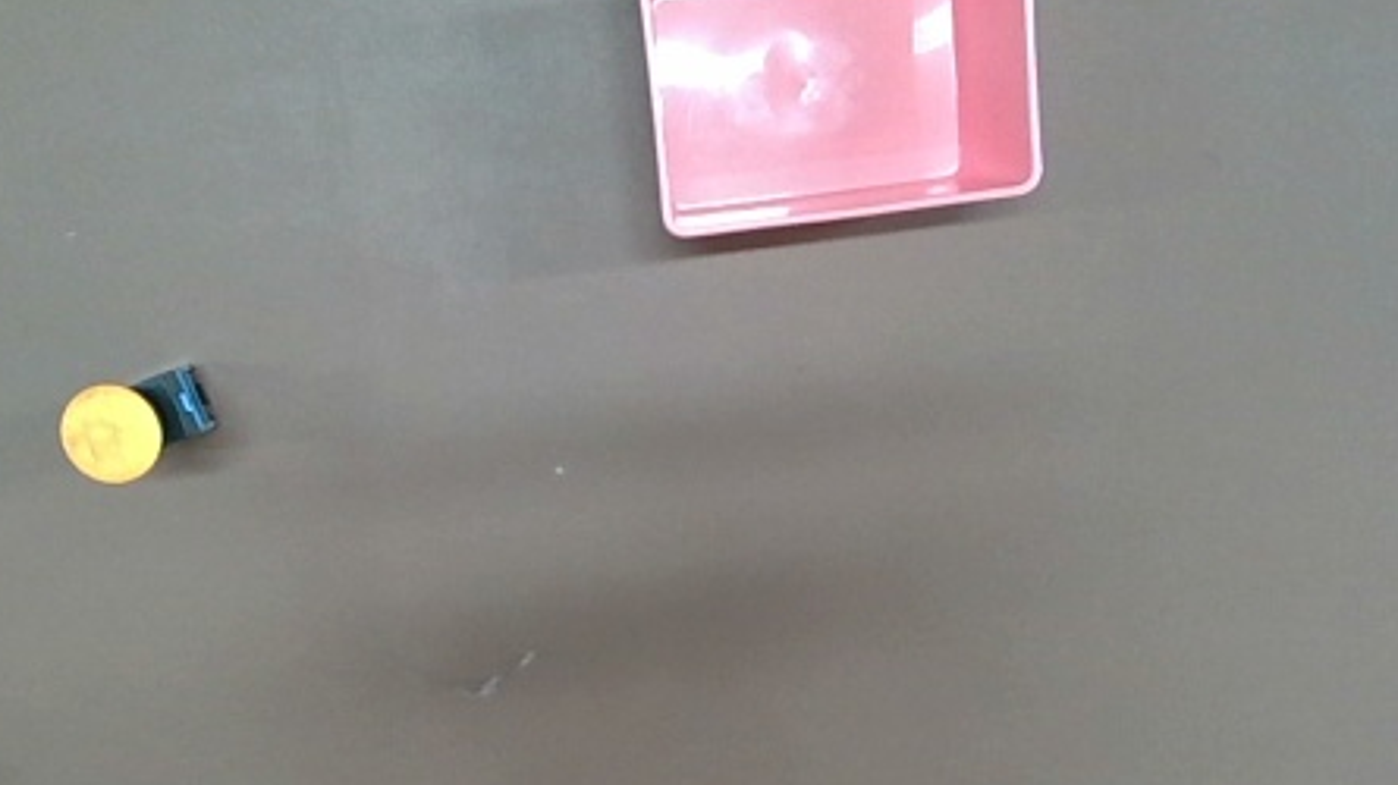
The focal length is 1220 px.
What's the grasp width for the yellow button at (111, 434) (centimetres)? Somewhere near 3.8 centimetres.
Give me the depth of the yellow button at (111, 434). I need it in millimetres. 471 millimetres or so.
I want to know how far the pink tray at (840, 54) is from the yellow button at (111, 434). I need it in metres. Just about 0.337 metres.
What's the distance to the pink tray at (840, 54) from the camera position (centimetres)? The camera is 51.2 centimetres from the pink tray at (840, 54).
